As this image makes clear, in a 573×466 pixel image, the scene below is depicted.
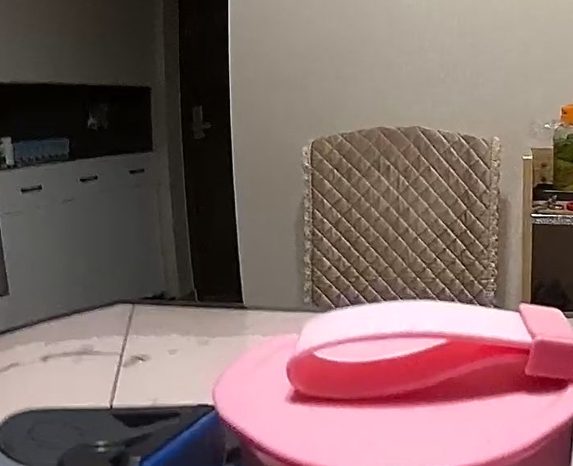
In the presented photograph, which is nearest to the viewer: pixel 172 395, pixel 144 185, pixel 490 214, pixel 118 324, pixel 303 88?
pixel 172 395

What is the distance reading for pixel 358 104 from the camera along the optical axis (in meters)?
1.404

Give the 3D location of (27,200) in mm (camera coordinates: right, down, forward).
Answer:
(-1090, -145, 2368)

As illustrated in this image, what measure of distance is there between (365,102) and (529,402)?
4.368ft

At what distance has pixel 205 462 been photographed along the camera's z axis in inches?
4.86

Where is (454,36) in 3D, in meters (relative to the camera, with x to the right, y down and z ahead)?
(0.366, -0.452, 1.288)

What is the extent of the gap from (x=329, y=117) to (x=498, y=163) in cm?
43.4

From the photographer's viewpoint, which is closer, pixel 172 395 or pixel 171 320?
pixel 172 395

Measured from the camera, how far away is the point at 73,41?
2.597 metres

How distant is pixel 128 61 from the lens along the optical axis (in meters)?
2.980

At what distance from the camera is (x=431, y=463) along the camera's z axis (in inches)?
4.05

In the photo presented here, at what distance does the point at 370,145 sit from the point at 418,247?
241mm

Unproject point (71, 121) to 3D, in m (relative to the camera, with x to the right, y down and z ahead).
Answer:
(-1.080, -0.553, 2.856)

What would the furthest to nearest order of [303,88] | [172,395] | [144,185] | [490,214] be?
[144,185] → [303,88] → [490,214] → [172,395]

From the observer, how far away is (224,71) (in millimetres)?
3158

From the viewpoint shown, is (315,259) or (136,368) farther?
(315,259)

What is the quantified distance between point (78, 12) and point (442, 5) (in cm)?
193.7

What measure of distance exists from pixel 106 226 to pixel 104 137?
513mm

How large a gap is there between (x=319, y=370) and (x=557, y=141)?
3.813ft

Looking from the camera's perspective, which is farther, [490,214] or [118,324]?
[490,214]

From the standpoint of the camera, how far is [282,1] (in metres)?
1.444

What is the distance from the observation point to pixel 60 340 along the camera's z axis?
25.07 inches

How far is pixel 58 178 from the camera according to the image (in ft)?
8.310
